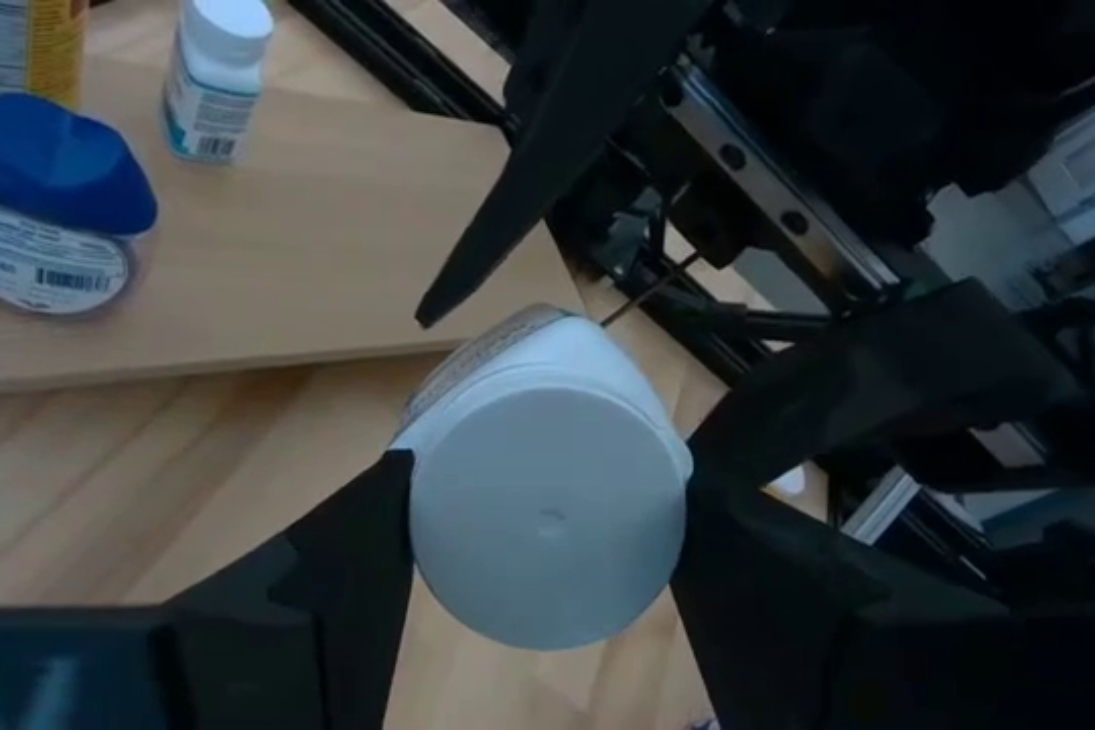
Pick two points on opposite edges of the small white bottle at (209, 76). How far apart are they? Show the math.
Real span: about 4.7 cm
Edges: (168, 69), (260, 86)
Apparent span = sqrt((260 - 168)^2 + (86 - 69)^2) = 94 px
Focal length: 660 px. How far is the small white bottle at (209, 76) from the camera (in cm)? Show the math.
Depth = focal length * real span / apparent span = 660 * 4.7 / 94 = 33.0 cm
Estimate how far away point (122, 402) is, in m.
0.33
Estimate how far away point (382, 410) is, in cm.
40.8
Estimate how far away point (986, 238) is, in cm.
412.5
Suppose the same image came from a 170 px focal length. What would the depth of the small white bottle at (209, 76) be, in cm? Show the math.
Depth = focal length * real span / apparent span = 170 * 4.7 / 94 = 8.5 cm
